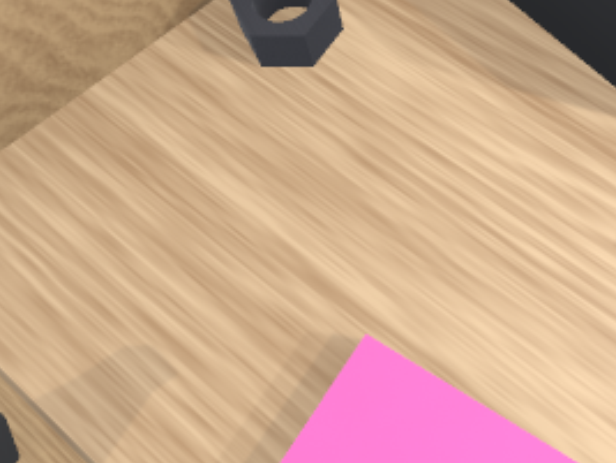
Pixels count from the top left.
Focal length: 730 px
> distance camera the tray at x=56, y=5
The camera is separated from the tray at x=56, y=5 by 23.9 cm.
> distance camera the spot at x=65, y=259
The camera is separated from the spot at x=65, y=259 by 24.3 cm.
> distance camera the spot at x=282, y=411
The camera is separated from the spot at x=282, y=411 by 21.0 cm.
